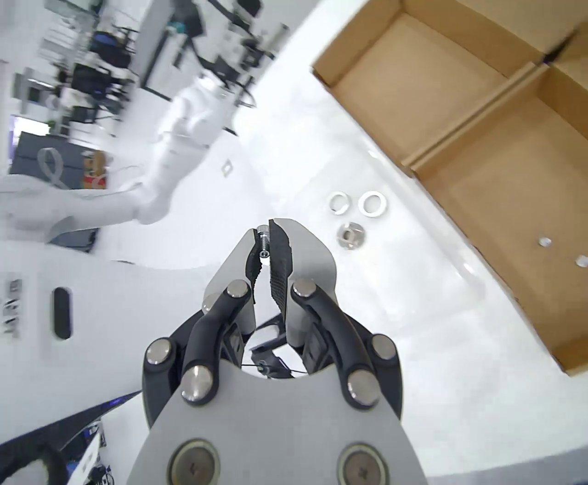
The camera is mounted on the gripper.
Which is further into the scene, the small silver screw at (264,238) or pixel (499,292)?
That's pixel (499,292).

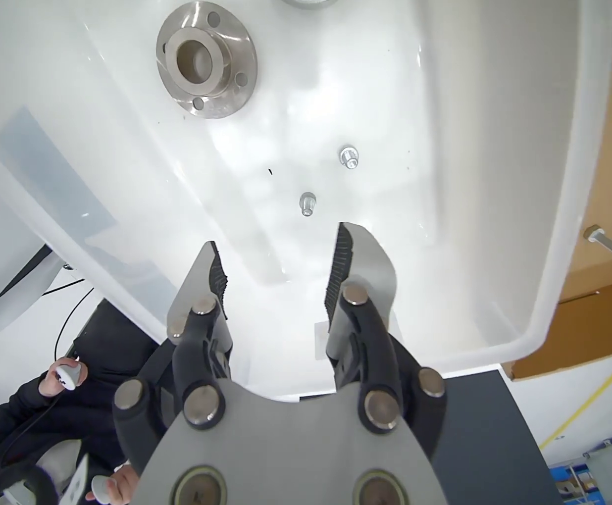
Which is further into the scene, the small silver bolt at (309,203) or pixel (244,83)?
That's the small silver bolt at (309,203).

